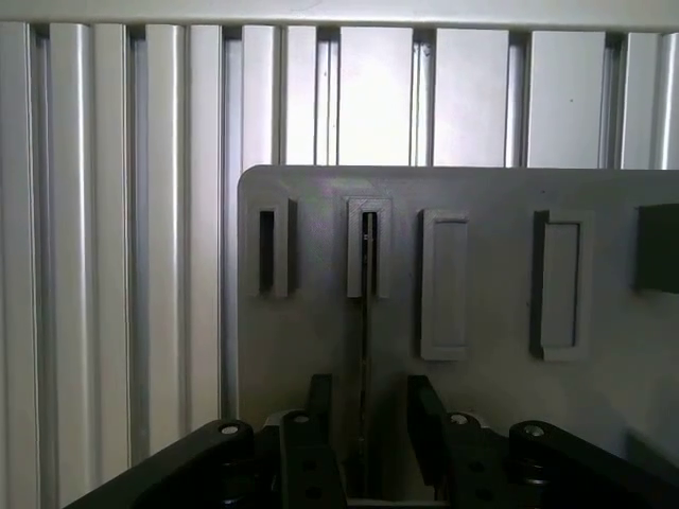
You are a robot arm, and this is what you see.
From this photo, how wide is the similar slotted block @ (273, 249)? 0.017 m
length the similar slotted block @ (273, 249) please 0.033 m
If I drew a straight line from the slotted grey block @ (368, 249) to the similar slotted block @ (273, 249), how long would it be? 0.034 m
